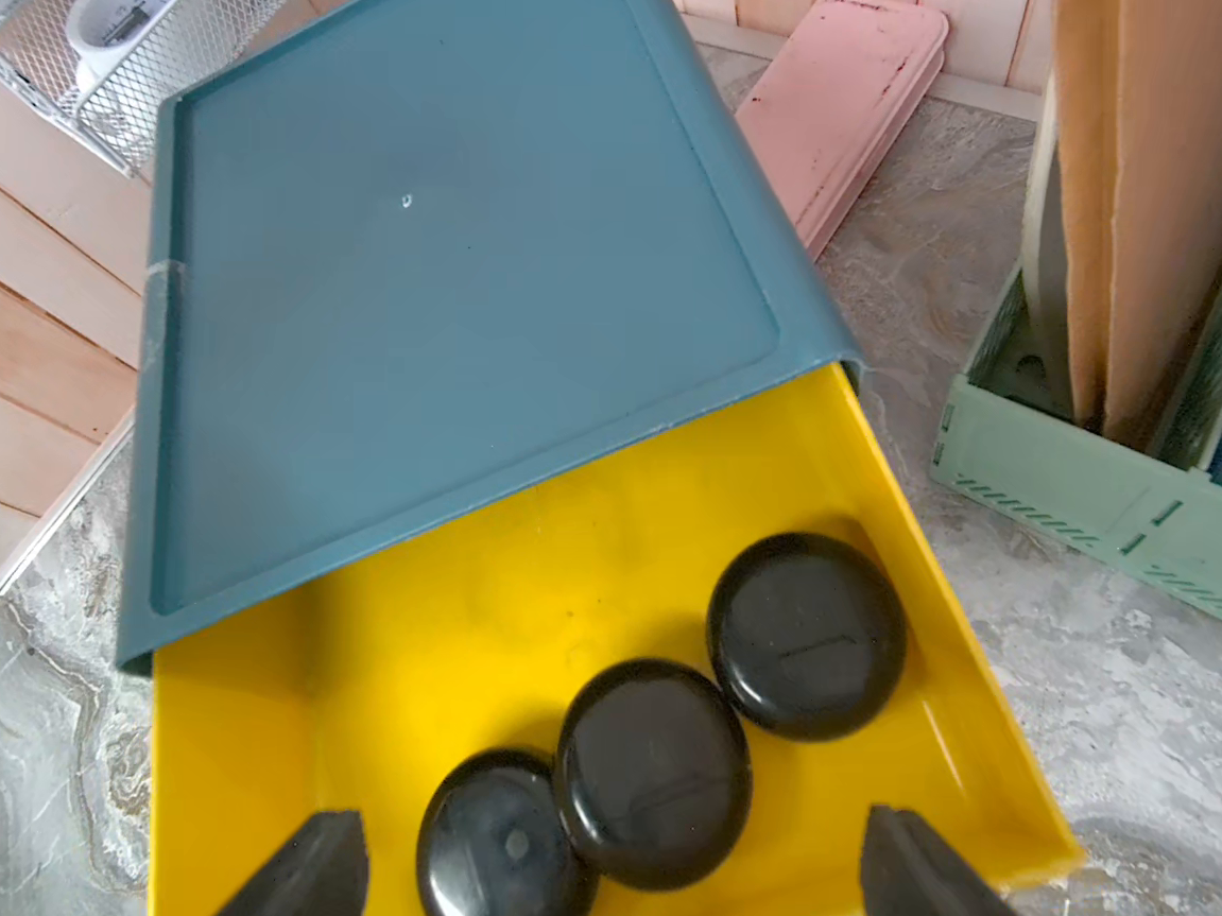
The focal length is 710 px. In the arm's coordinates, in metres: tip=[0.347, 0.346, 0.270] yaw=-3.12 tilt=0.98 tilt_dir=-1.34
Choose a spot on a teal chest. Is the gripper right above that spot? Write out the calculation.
Teal chest: at (454, 256)
Going straight down, the gripper lands at: (723, 847)
Error right in the image ≈ -0.056 m
Error up in the image ≈ 0.130 m
Image right, in the arm's axes = (cos(yaw), sin(yaw)) = (cos(-3.12), sin(-3.12)) = (-1.000, -0.022)
Image up, in the arm's axes = (-sin(yaw), cos(yaw)) = (0.022, -1.000)
Move = error right × image right + error up × image up = -0.056 × (-1.000, -0.022) + 0.130 × (0.022, -1.000) = (0.059, -0.129) m
Target = tip + move = (0.347, 0.346) + (0.059, -0.129) = (0.406, 0.217) m
Distance to move = √(0.059² + (-0.129)²) = 0.142 m
Lined up (within 0.02 m)? 0.142 ≥ 0.02, so no
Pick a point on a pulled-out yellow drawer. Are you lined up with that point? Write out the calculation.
Pulled-out yellow drawer: at (412, 654)
Going straight down, the gripper lands at: (723, 847)
Error right in the image ≈ -0.094 m
Error up in the image ≈ 0.047 m
Image right, in the arm's axes = (cos(yaw), sin(yaw)) = (cos(-3.12), sin(-3.12)) = (-1.000, -0.022)
Image up, in the arm's axes = (-sin(yaw), cos(yaw)) = (0.022, -1.000)
Move = error right × image right + error up × image up = -0.094 × (-1.000, -0.022) + 0.047 × (0.022, -1.000) = (0.095, -0.045) m
Target = tip + move = (0.347, 0.346) + (0.095, -0.045) = (0.442, 0.301) m
Distance to move = √(0.095² + (-0.045)²) = 0.105 m
Lined up (within 0.02 m)? 0.105 ≥ 0.02, so no
